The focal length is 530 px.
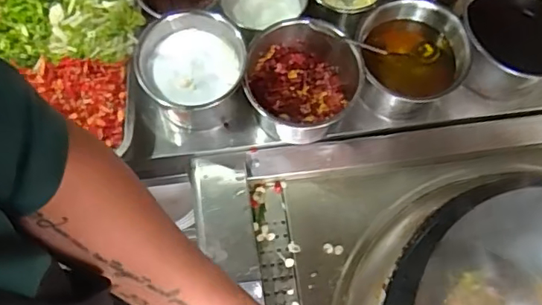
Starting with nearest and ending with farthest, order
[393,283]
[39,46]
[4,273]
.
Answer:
[4,273]
[393,283]
[39,46]

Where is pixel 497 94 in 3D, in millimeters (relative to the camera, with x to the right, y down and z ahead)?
(326, -81, 788)

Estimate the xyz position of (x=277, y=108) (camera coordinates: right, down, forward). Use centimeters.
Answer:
(0.8, -5.9, 74.8)

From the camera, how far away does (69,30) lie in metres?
0.74

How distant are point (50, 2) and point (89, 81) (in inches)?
5.18

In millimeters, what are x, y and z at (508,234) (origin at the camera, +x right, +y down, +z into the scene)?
(276, 97, 623)

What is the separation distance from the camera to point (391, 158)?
787 mm

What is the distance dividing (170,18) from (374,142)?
33.1 centimetres

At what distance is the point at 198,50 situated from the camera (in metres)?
0.72

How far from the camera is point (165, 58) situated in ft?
2.38

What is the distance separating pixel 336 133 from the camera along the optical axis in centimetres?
76.7

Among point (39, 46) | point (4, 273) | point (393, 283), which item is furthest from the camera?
point (39, 46)

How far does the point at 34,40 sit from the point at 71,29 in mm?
57

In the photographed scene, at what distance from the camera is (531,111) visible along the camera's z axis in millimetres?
794

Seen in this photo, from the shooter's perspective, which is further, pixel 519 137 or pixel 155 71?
pixel 519 137

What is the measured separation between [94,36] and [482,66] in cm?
54.0

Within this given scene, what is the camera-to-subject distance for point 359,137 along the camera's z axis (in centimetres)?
77.5

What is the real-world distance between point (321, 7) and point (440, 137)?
9.91 inches

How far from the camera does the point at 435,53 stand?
77.9 centimetres

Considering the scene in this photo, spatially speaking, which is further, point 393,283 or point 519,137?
point 519,137

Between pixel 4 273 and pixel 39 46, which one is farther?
pixel 39 46

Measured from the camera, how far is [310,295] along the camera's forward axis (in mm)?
719

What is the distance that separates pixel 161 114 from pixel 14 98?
459 mm
